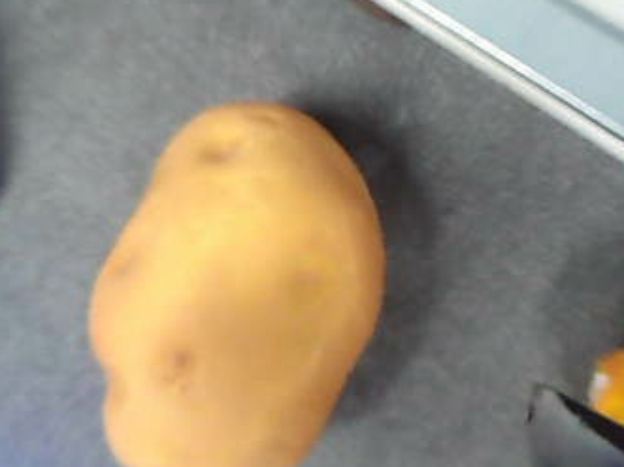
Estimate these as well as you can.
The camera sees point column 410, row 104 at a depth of 0.23 m.
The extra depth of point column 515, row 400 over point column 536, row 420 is 0.09 m.
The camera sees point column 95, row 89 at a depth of 0.25 m.
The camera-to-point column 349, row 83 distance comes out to 0.24 m.
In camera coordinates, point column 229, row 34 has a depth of 0.24 m.
